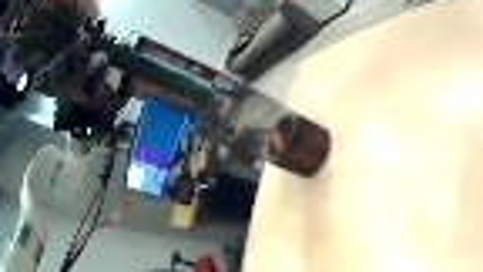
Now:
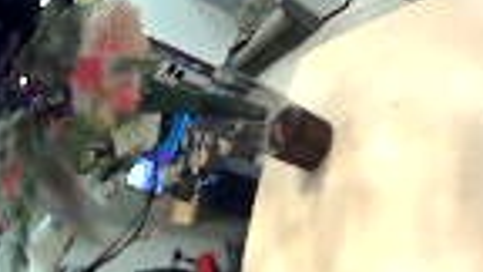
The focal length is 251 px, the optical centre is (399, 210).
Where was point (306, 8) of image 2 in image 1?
[306, 12]
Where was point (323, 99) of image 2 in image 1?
[322, 104]
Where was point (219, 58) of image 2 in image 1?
[219, 61]
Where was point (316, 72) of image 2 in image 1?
[316, 76]
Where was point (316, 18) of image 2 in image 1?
[316, 22]
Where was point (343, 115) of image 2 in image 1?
[342, 122]
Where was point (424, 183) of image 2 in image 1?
[423, 188]
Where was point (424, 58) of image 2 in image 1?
[423, 64]
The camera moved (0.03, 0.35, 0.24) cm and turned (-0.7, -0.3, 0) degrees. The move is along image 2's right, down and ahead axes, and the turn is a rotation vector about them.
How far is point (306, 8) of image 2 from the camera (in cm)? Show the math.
In image 1: (306, 12)
Lens distortion: too large to triangulate
Depth by eye ≈ 209.1 cm
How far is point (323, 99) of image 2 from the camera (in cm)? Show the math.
In image 1: (322, 104)
Lens distortion: too large to triangulate
Depth by eye ≈ 56.3 cm
